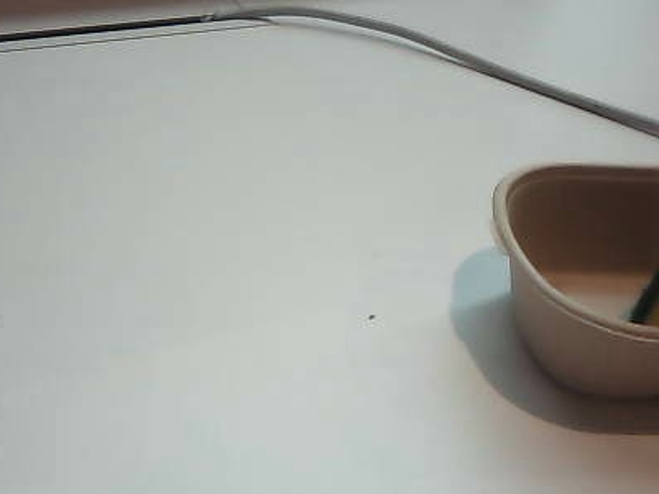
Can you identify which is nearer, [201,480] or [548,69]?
[201,480]

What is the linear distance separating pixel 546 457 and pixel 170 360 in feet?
0.47

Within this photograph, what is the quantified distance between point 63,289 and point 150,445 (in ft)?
0.32

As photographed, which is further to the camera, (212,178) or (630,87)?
(630,87)

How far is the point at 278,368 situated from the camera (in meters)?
0.29

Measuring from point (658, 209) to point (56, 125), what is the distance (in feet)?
1.06

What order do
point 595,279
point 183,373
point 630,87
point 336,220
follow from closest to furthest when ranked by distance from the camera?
point 183,373 < point 595,279 < point 336,220 < point 630,87

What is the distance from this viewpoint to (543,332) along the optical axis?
26.8 cm

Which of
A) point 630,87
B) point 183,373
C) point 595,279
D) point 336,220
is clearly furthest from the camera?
point 630,87

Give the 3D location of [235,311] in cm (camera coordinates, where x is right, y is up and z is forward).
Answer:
(-3.9, -2.7, 31.2)

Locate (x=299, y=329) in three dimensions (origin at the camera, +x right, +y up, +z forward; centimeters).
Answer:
(-1.2, -3.4, 30.5)

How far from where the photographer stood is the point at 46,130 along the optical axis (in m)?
0.43

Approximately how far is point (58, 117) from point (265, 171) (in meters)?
0.14

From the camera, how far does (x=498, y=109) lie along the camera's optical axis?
1.606 ft

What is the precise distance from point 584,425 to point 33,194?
27.8 centimetres

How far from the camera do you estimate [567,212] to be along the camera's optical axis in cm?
32.8

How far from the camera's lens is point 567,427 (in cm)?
27.1

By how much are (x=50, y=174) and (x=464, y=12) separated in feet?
1.28

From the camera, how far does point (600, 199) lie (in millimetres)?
330

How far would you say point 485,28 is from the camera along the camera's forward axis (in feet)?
2.00

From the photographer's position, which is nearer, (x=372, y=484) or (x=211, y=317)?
(x=372, y=484)

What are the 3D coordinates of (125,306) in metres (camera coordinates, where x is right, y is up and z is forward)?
(-0.086, -0.025, 0.310)

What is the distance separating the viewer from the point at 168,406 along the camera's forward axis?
0.27 meters
